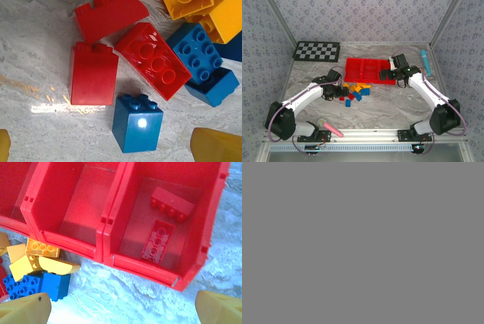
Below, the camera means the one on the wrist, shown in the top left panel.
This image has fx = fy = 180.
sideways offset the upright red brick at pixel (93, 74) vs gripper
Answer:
From here, 4 millimeters to the left.
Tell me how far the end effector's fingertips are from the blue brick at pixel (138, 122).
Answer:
Approximately 63 millimeters.
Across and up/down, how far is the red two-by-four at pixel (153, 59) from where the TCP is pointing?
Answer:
You'd go 44 millimeters to the right and 17 millimeters up.
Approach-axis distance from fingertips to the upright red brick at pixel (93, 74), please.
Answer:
I'd say 46 millimeters.
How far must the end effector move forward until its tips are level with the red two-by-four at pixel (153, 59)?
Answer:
Roughly 67 millimeters ahead of the tips.
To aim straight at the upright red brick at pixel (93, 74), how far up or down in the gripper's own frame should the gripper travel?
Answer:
Approximately 14 millimeters up.
